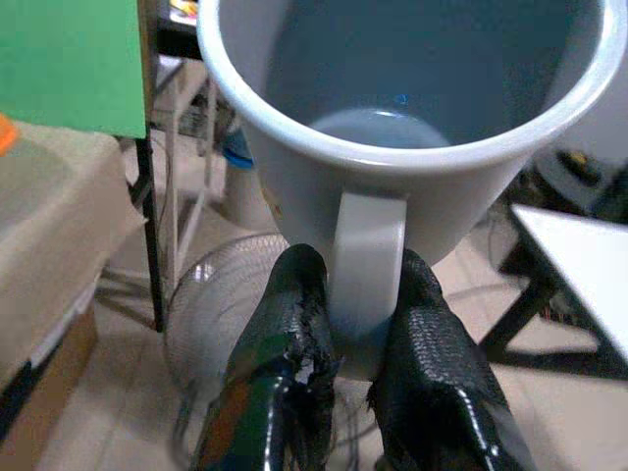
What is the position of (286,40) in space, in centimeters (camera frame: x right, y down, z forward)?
(-0.9, -5.9, 12.3)

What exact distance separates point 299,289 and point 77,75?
0.415m

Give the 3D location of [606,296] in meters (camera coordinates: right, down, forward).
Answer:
(0.288, 0.065, 0.394)

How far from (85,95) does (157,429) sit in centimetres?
69.8

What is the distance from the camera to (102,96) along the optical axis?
1.299 feet

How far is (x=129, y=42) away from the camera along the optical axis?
0.368 metres

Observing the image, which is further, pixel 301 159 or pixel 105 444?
pixel 105 444

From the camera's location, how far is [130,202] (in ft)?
1.545

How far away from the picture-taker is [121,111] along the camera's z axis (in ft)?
1.337

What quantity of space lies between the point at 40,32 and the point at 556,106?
0.433m

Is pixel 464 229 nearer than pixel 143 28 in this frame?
Yes

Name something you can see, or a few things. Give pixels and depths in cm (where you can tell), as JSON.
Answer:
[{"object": "dark table leg", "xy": [152, 225]}, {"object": "round wire fan", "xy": [211, 314]}, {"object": "white tabletop", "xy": [574, 265], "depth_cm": 42.6}, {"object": "green board", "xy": [69, 59], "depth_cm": 37.1}]

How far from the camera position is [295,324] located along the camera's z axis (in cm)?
6.2

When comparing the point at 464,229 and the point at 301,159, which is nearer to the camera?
the point at 301,159

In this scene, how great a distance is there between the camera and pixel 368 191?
2.76 inches

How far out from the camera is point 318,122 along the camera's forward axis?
151 millimetres

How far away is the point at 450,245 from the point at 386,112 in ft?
0.212

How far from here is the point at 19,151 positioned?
15.03 inches
